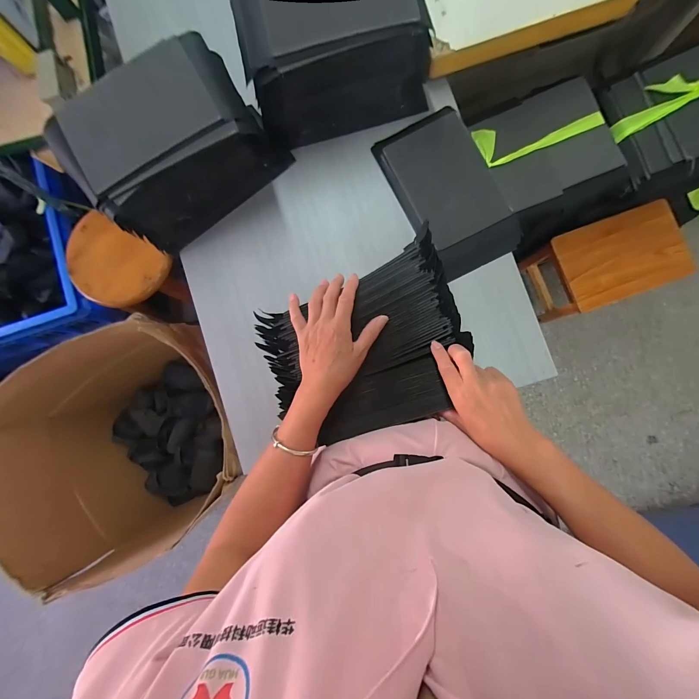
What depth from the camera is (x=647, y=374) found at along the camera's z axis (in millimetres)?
1185

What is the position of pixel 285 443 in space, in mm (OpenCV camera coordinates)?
(-77, 113, 381)

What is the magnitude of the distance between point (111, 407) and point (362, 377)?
1.171 metres

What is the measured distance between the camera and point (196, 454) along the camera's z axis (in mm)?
1244

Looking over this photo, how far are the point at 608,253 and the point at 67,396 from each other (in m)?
1.655

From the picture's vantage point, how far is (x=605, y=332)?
1.260 m

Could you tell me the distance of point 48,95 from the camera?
0.592 metres

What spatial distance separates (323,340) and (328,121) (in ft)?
1.436

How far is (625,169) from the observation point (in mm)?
696

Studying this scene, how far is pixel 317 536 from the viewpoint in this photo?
0.235 m

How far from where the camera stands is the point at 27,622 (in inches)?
51.76

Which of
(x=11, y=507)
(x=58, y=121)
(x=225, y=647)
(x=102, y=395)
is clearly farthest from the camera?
(x=102, y=395)

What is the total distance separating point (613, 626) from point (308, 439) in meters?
0.295

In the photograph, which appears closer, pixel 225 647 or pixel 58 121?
pixel 225 647

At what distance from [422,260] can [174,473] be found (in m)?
1.226

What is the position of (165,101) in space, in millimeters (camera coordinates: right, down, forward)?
(-275, -371, 475)

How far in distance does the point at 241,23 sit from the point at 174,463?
1.257 metres

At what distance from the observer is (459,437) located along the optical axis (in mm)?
393

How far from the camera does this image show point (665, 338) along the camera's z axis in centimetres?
118.5

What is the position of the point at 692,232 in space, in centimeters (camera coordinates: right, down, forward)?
(135.1, -46.1, 124.8)

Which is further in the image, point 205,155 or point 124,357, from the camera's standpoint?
point 124,357

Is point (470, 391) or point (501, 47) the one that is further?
point (501, 47)

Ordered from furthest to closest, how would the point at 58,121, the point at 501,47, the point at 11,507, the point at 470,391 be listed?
the point at 11,507, the point at 501,47, the point at 58,121, the point at 470,391
